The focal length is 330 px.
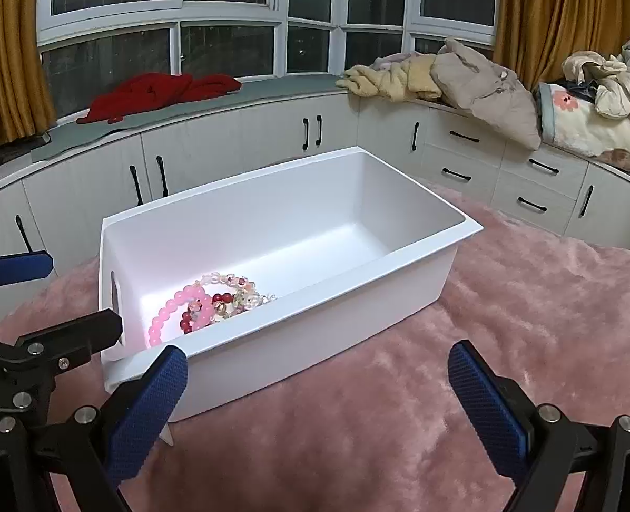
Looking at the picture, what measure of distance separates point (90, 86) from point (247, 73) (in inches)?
35.68

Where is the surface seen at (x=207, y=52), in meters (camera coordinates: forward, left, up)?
(1.352, 0.555, 1.037)

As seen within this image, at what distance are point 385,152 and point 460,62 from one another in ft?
1.876

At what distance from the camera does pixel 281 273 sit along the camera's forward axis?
0.350 m

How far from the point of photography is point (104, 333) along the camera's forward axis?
12.3 cm

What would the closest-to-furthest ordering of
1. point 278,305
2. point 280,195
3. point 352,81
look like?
point 278,305 < point 280,195 < point 352,81

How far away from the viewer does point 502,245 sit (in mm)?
356

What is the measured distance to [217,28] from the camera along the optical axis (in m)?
1.316

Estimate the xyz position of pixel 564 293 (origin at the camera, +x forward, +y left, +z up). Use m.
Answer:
(0.290, -0.288, -0.044)

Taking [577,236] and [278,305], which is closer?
[278,305]

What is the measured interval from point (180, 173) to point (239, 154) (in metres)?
0.230

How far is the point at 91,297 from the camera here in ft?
1.014

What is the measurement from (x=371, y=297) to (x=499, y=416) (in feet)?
0.539

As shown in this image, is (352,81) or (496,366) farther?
(352,81)

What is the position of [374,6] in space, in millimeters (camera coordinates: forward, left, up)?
(1654, -393, 1659)

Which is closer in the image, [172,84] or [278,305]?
[278,305]

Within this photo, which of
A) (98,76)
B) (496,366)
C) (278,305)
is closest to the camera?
(278,305)

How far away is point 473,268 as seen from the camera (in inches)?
13.12

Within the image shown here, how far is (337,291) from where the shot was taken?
19.2 cm

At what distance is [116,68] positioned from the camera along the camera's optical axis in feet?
3.413

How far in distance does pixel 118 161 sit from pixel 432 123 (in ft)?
3.938

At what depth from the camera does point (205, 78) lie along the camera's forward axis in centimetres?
102.1

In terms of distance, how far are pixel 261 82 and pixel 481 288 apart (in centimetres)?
151.9
